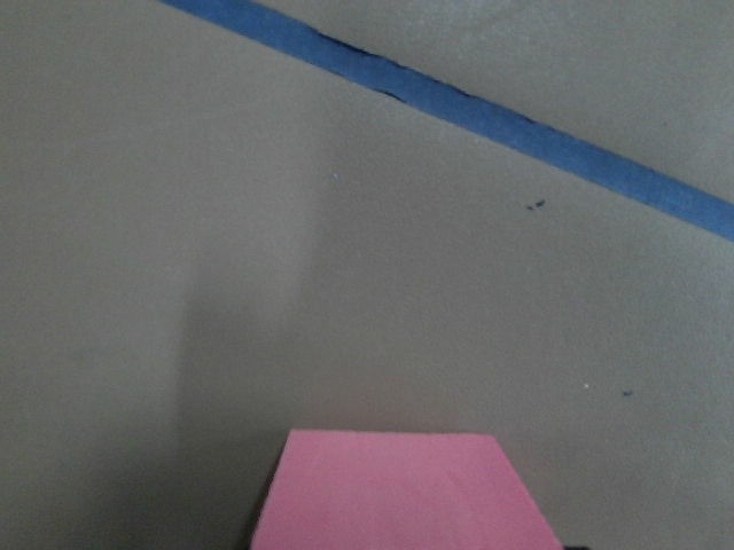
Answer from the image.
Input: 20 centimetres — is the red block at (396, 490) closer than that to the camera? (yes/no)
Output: Yes.
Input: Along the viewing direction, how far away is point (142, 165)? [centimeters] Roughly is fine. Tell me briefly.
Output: Maybe 15 centimetres.
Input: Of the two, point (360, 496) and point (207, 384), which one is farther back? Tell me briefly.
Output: Point (207, 384) is the farther one.
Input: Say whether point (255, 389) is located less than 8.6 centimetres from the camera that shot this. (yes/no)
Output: No.
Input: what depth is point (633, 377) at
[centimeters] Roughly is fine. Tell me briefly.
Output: I'd estimate 16 centimetres.
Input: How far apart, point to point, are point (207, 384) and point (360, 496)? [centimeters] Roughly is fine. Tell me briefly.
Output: roughly 6 centimetres
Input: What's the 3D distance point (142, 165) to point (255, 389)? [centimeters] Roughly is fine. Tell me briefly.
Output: Straight line: 7 centimetres.
